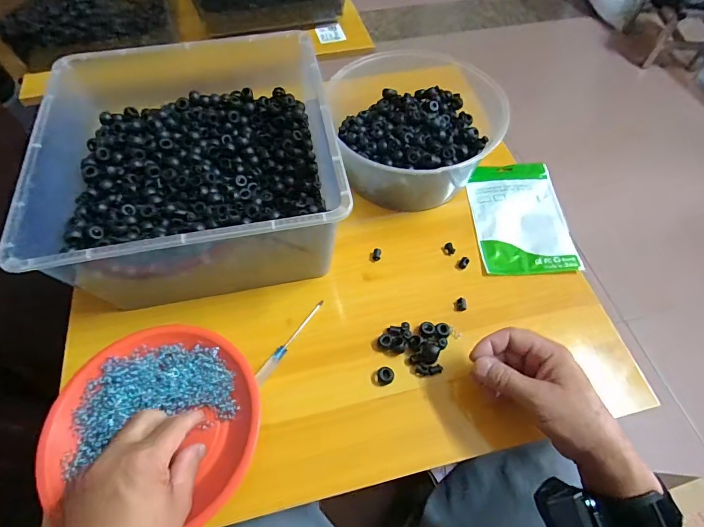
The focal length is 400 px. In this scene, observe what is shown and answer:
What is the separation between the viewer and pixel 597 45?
1.416 metres

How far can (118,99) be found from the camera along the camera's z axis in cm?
51.2

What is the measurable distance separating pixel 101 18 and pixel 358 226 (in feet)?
1.927

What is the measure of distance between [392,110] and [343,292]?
0.270 m

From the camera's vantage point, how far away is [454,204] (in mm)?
541

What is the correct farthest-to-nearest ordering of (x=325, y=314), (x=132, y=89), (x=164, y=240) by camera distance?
(x=132, y=89) > (x=325, y=314) > (x=164, y=240)

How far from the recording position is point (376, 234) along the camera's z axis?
50.7cm

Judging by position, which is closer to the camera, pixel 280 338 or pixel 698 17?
pixel 280 338

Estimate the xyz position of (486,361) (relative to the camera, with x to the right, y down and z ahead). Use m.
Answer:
(0.124, 0.091, 0.372)

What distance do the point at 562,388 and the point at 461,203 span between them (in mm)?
278

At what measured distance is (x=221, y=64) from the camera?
521 mm

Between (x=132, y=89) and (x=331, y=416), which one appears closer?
(x=331, y=416)

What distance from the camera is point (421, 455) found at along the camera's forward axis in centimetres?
39.8

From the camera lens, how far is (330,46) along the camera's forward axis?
2.386 feet

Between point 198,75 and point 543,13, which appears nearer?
point 198,75

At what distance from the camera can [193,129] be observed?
1.659 feet

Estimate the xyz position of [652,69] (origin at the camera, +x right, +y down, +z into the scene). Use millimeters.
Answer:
(993, -641, 1327)

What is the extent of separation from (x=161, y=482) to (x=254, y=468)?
0.087 meters

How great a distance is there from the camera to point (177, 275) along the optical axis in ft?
1.363

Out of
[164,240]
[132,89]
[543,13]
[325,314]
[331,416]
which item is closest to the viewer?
[164,240]

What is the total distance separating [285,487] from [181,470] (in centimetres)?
9.4

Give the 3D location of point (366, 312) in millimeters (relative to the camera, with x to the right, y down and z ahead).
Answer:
(17, 56, 463)

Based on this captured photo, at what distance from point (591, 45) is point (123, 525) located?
1.808m
